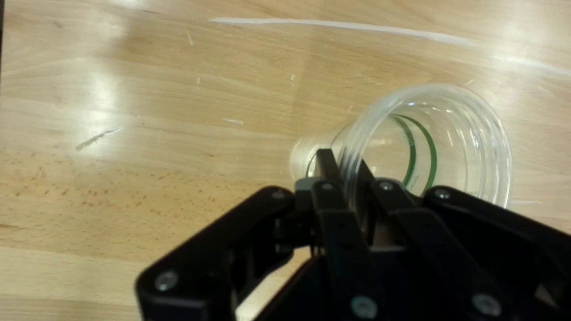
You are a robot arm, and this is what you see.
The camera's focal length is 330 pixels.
**Compute the depth of point (265,159) in camera coordinates.**
about 28.8 cm

**Compute the depth of point (91,162) in camera coordinates.**
about 27.9 cm

**Compute the depth of point (118,101) in camera coordinates.**
about 27.5 cm

**Compute the depth of point (316,280) in camera coordinates.**
about 8.2 cm

**Compute the depth of point (415,20) in camera coordinates.**
about 28.3 cm

